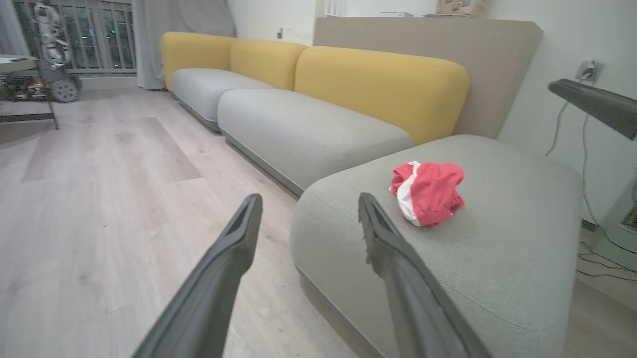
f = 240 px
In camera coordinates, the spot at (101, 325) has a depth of 0.574m.
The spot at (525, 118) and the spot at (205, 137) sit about 1.978m from each other.
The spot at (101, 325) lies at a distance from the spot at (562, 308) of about 0.973m.
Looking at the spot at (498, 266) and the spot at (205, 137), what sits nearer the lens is the spot at (498, 266).
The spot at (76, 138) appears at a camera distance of 1.507m.
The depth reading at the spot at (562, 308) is 0.371m.
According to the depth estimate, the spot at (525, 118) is 1.291m from the camera.
